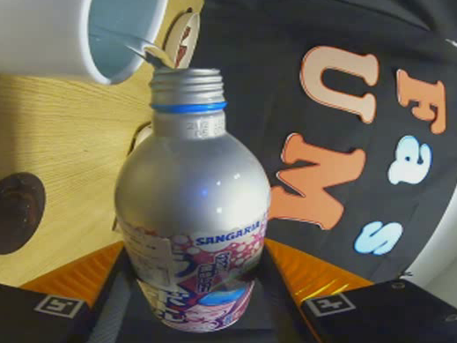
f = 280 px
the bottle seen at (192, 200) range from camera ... 10 centimetres
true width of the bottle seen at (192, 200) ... 6 centimetres
